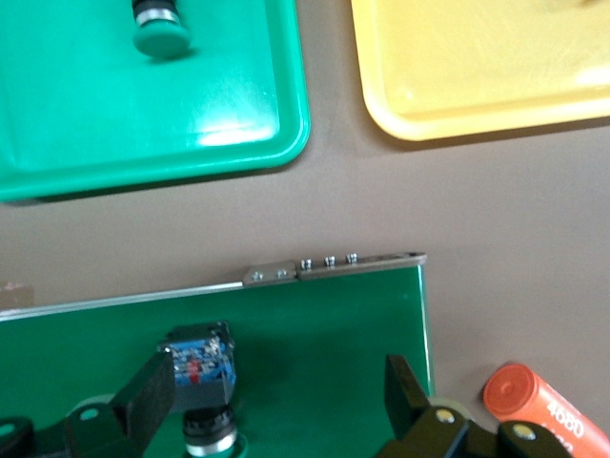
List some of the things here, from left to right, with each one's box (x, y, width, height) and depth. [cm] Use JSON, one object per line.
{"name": "green plastic tray", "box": [0, 0, 310, 200], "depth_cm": 27.6}
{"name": "green plastic tray", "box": [0, 265, 434, 193], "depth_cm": 22.8}
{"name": "yellow plastic tray", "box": [352, 0, 258, 140], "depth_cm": 28.2}
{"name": "orange cylindrical battery", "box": [483, 364, 127, 94], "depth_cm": 28.0}

